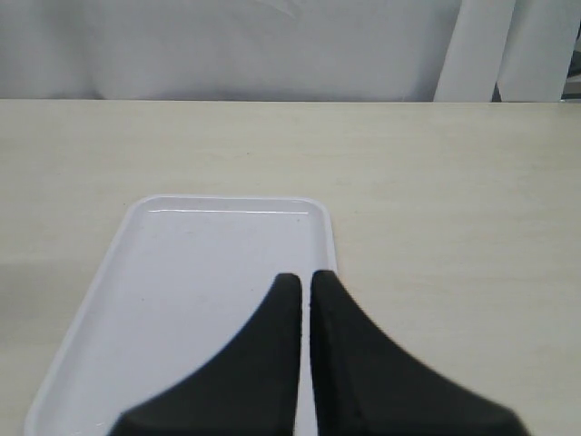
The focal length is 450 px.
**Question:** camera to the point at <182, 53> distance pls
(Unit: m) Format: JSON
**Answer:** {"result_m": 0.601}

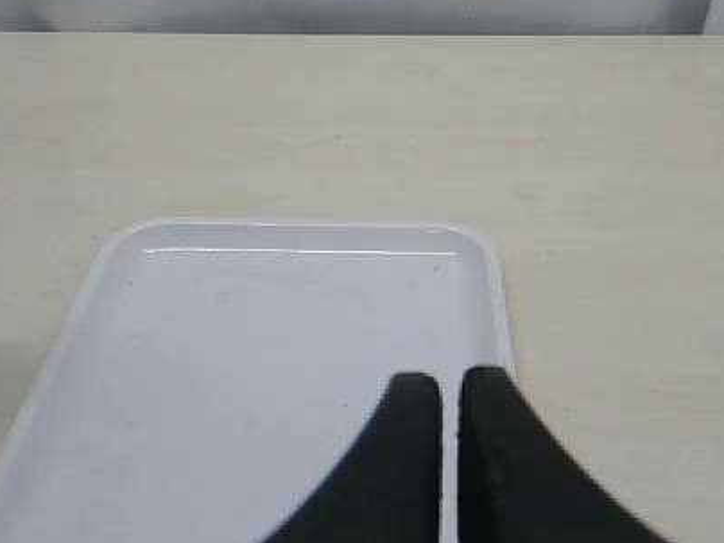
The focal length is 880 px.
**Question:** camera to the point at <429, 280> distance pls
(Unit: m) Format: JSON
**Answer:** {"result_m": 0.417}

